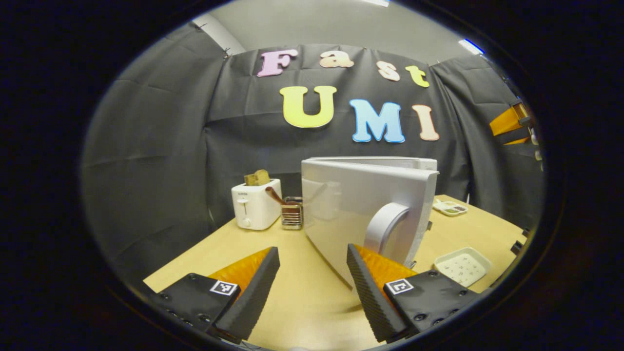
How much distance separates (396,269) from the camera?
0.283 ft

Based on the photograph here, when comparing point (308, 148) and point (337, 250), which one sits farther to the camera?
point (308, 148)

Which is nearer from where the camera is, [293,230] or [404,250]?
[404,250]

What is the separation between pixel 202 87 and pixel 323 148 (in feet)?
3.09

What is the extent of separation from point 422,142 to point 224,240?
1282 mm

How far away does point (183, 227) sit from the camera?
580 millimetres

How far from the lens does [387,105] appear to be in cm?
86.8

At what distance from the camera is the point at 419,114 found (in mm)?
860

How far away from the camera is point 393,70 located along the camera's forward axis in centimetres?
84.1

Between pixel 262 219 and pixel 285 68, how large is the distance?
43.41 inches

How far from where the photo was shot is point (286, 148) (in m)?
0.87

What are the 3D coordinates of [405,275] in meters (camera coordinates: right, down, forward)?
(0.067, 0.079, 0.075)

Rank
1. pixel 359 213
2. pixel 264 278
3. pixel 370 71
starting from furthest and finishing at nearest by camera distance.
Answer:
pixel 370 71 → pixel 359 213 → pixel 264 278

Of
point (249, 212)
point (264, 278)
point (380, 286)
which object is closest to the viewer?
point (380, 286)

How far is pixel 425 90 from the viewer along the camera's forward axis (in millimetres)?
841

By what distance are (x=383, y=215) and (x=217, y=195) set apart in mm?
1002

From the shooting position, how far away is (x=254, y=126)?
83.5 centimetres

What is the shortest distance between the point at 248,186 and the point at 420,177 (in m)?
0.53

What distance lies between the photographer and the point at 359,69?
0.84 meters

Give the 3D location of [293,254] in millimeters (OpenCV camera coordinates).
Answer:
(-52, 239, 386)

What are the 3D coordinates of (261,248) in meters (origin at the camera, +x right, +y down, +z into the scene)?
(-0.151, 0.237, 0.407)

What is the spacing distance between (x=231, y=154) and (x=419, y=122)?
1312 mm

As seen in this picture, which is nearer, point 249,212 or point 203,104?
point 249,212
